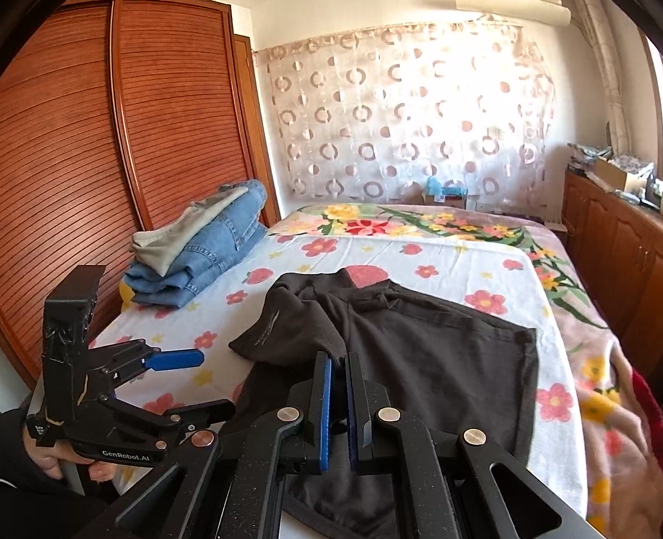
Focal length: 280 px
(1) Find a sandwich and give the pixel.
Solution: sandwich not found
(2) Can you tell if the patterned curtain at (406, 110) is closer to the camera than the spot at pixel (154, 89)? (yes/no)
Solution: no
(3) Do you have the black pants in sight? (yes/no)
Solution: yes
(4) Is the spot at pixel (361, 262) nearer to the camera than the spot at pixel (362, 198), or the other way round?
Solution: spot at pixel (361, 262)
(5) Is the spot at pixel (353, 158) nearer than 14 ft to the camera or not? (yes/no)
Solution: yes
